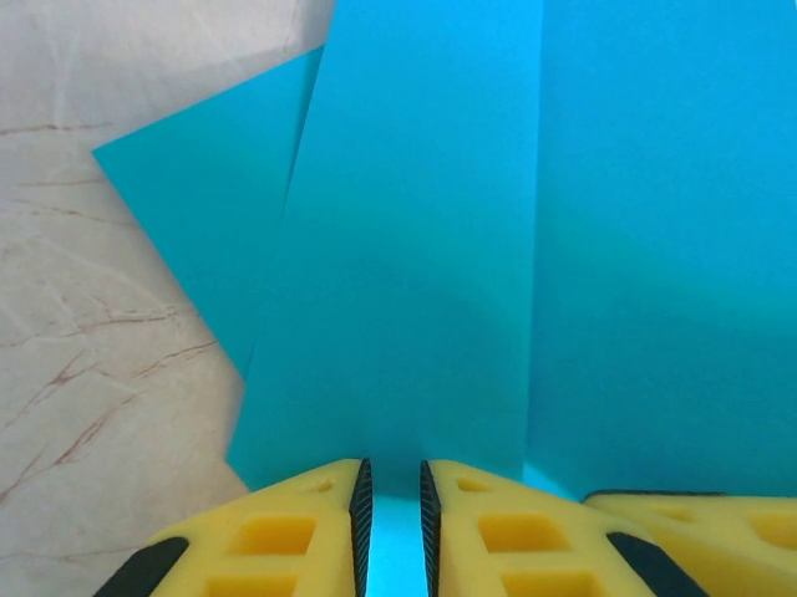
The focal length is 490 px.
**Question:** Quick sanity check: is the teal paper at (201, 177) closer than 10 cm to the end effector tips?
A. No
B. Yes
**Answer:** B

